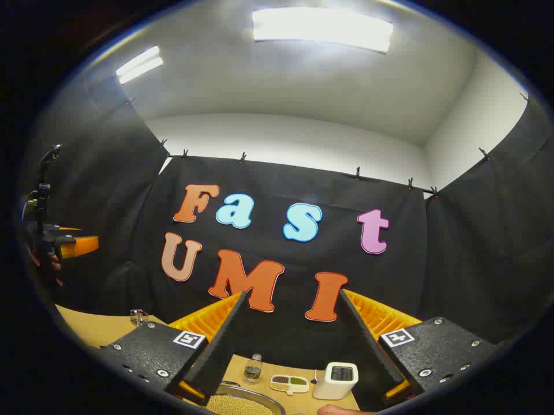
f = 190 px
**Question:** distance from the spot at pixel column 443, row 266 to the spot at pixel column 300, row 191? Answer in cm. Number only.
**Answer:** 74.8

**Question:** Estimate depth: the spot at pixel column 261, row 184. Answer in cm. Number only.
**Answer:** 93.1

**Question:** I need the actual distance from the spot at pixel column 286, row 226 to the spot at pixel column 143, row 240, not the on-screen one. Answer in cm. Number only.
**Answer:** 82.1

**Question:** what is the distance from camera to the spot at pixel column 202, row 287 minus the distance to the spot at pixel column 443, row 266
Answer in cm. Number only.
**Answer:** 26.2

**Question:** How far into the scene is the spot at pixel column 143, row 240, counting from the camera? Answer in cm. Number only.
**Answer:** 88.2

**Question:** what depth is the spot at pixel column 184, row 214 at
Answer in cm. Number only.
**Answer:** 94.8

**Question:** depth of the spot at pixel column 286, row 226
Answer in cm. Number only.
**Answer:** 79.6

**Question:** I want to know how far the spot at pixel column 300, row 191 is from the camera. Answer in cm. Number only.
**Answer:** 85.6

